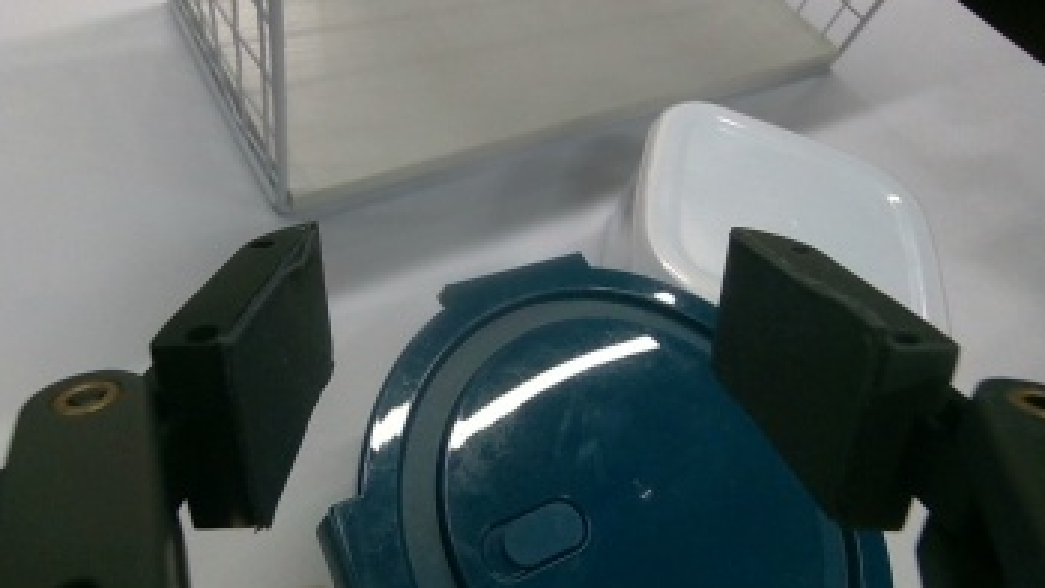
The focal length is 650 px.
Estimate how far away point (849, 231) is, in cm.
25.8
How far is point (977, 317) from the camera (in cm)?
34.3
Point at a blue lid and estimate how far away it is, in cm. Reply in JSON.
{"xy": [595, 496], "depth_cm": 16.7}
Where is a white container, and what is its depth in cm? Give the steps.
Position in the image: (780, 204)
Edges: (637, 177), (942, 281)
Span in the image = sqrt((942 - 637)^2 + (281 - 177)^2) = 322 px
Physical span: about 13.0 cm
Distance = focal length * physical span / span in the image = 650 * 13.0 / 322 = 26.2 cm
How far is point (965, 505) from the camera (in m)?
0.068
